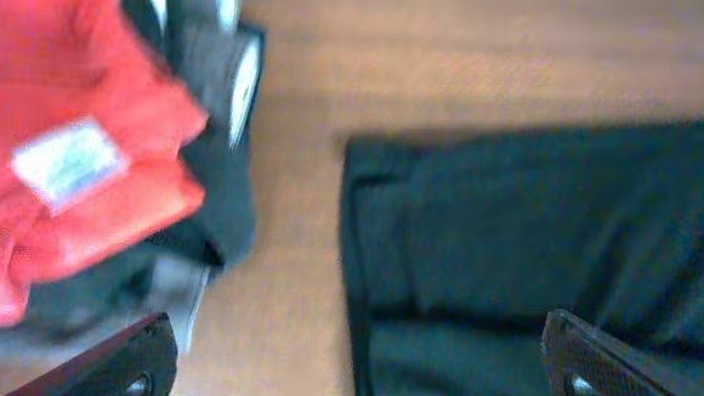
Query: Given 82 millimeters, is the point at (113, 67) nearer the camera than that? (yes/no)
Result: no
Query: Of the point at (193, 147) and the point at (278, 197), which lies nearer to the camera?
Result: the point at (193, 147)
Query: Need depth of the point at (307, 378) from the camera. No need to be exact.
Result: 289 millimeters
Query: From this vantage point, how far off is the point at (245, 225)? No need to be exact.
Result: 221 millimeters
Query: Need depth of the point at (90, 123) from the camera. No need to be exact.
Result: 183 millimeters
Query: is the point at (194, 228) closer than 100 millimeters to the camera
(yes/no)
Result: no
